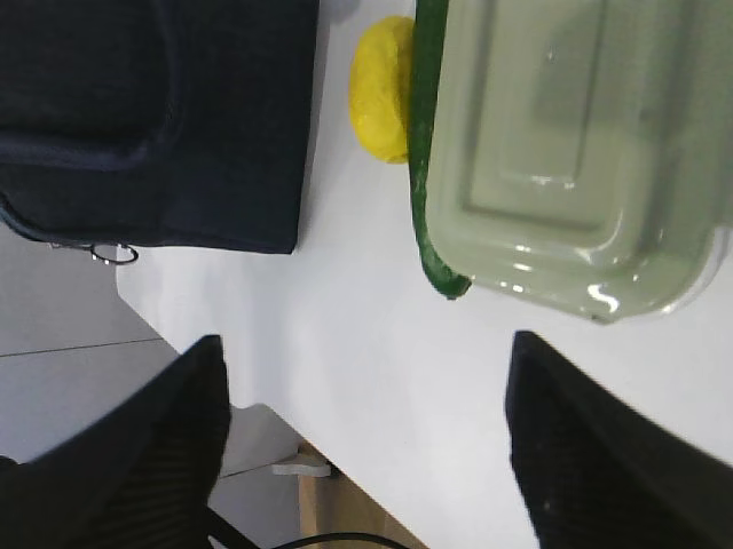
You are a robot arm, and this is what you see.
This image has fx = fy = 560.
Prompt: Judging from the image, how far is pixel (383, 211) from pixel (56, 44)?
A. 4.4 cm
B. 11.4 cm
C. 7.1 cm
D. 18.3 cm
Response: D

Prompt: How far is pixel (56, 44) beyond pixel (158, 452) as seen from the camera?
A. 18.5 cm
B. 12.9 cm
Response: A

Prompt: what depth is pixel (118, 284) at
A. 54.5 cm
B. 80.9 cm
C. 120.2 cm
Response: B

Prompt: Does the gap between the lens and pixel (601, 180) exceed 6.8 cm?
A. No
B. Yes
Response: B

